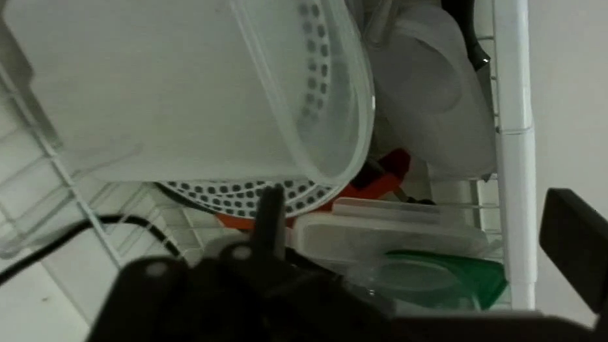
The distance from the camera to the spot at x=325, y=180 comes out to 30.1 centimetres.
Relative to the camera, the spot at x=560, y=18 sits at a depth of 34.6 centimetres.
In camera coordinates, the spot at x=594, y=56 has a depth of 35.3 centimetres.
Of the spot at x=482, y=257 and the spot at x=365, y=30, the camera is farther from the spot at x=482, y=257.
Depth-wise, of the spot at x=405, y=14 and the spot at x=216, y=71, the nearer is the spot at x=216, y=71.
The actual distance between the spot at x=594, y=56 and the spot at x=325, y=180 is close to 23.4 centimetres.
